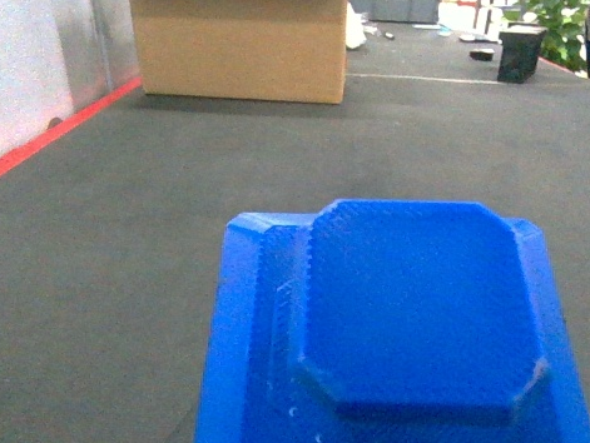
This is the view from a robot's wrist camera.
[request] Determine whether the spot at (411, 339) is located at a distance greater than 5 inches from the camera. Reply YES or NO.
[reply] NO
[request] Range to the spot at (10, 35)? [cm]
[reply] approx. 88.8 centimetres
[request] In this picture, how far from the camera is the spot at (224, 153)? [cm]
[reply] approx. 87.0 centimetres
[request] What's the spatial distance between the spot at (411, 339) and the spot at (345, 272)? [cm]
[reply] approx. 1.2 centimetres
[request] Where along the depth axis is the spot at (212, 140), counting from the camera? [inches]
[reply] approx. 36.7 inches
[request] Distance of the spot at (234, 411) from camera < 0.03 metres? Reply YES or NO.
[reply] NO
